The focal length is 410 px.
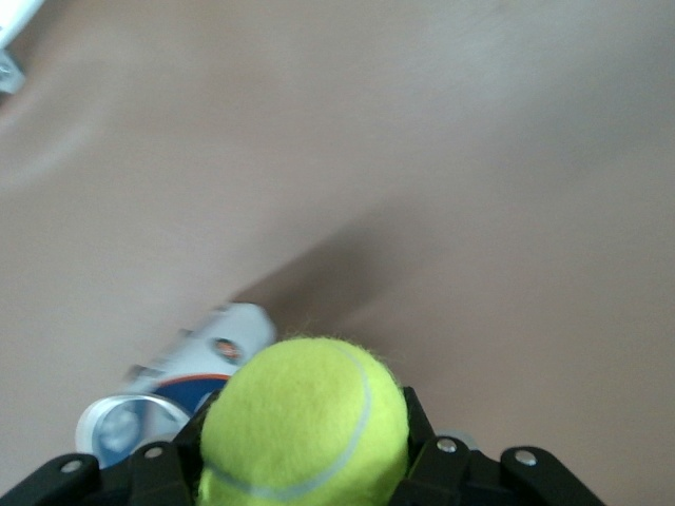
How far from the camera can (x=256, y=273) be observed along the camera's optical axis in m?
0.429

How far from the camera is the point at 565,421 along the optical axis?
432 millimetres

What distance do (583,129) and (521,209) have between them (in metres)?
0.086

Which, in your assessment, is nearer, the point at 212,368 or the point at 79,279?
the point at 212,368

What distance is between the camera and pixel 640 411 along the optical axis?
16.53 inches

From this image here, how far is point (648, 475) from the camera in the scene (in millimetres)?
437

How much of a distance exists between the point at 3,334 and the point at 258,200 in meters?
0.347

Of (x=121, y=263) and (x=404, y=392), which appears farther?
(x=121, y=263)

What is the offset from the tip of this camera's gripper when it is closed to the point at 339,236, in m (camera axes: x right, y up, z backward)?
(0.010, 0.078, -0.247)

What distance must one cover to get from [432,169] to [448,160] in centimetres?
1.6

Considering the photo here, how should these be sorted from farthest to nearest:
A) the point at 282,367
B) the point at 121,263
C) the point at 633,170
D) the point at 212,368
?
the point at 121,263, the point at 633,170, the point at 212,368, the point at 282,367

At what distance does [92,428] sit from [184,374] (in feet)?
0.199

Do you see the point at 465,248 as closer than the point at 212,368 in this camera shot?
No

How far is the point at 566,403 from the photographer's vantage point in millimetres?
427

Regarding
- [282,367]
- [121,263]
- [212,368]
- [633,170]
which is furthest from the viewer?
[121,263]

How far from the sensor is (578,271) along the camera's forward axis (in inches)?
15.45

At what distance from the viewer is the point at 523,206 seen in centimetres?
38.4

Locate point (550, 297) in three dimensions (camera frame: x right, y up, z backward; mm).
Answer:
(208, -43, -402)

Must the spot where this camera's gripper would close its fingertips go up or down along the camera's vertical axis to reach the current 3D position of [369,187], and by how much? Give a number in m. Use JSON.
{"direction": "up", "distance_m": 0.125}

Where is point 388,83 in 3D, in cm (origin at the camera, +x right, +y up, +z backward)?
(4.4, 15.6, -37.1)

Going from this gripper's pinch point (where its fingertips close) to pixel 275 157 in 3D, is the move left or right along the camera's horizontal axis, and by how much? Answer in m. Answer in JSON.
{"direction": "left", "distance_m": 0.052}

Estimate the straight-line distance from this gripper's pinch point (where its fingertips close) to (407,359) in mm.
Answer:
289

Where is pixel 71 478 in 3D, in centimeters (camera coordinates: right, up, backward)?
(-6.5, -5.4, -9.8)

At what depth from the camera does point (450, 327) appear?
1.384 ft

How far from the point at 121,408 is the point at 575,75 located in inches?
17.28

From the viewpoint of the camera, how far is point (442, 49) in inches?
14.13

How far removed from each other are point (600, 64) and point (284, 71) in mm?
278
